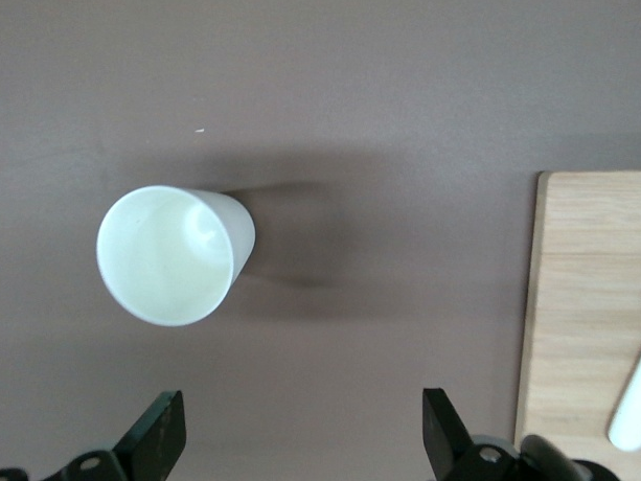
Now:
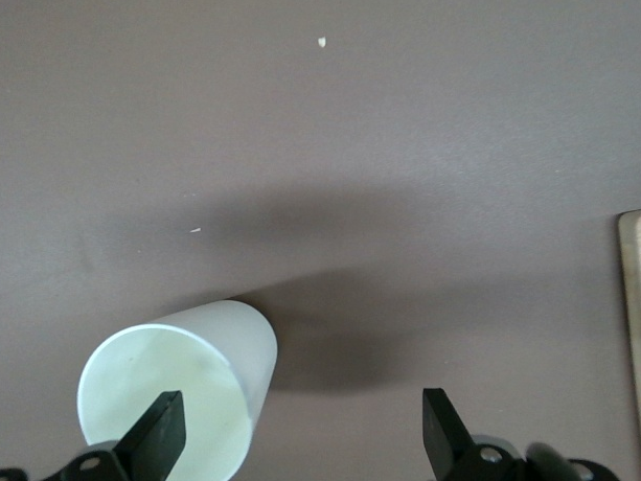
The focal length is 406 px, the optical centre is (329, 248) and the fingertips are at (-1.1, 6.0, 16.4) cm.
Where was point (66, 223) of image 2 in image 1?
[84, 106]
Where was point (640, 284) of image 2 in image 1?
[542, 226]
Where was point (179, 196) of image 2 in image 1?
[189, 98]
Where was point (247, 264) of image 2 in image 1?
[240, 166]
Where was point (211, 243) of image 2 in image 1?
[212, 143]
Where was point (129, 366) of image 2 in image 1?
[136, 227]
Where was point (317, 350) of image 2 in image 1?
[287, 246]
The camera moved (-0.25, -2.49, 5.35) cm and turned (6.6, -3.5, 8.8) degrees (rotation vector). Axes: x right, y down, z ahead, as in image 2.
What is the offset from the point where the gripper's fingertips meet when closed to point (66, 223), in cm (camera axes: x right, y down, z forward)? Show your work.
Match in image 1: (84, 106)
Lens distortion: small
With the camera's turn undone = (84, 106) rotated by (-6.6, 3.5, -8.8) degrees = (109, 195)
Parallax in x = 109 − 66 = 43 px
Pixels from centre = 109 − 329 = -220 px
Depth = (focal length × move right − pixels from centre × move ahead) ÷ parallax = (406 × (-0.25) − (-220) × 5.35) ÷ 43 = (-101.5 − (-1177)) ÷ 43 = 1075.5 ÷ 43 = 25.0 cm
Right of the camera ≈ -16.4 cm
Down from the camera ≈ -1.6 cm
From the fingertips = (right, down, depth) − fingertips = (-16.4, -1.6, 25.0) − (-1.1, 6.0, 16.4) = (-15.3, -7.6, 8.6) cm
Between the fingers? no
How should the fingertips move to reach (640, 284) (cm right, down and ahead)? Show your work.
Match in image 1: (542, 226)
Lens distortion: small
With the camera's turn undone = (542, 226) rotated by (-6.6, 3.5, -8.8) degrees = (571, 237)
Parallax in x = 571 − 640 = -69 px
Pixels from centre = 571 − 329 = 242 px
Depth = (focal length × move right − pixels from centre × move ahead) ÷ parallax = (406 × (-0.25) − 242 × 5.35) ÷ (-69) = (-101.5 − 1294.7) ÷ (-69) = -1396.2 ÷ (-69) = 20.2 cm
Right of the camera ≈ 15.7 cm
Down from the camera ≈ 1.8 cm
From the fingertips = (right, down, depth) − fingertips = (15.7, 1.8, 20.2) − (-1.1, 6.0, 16.4) = (16.8, -4.2, 3.8) cm
Between the fingers? no
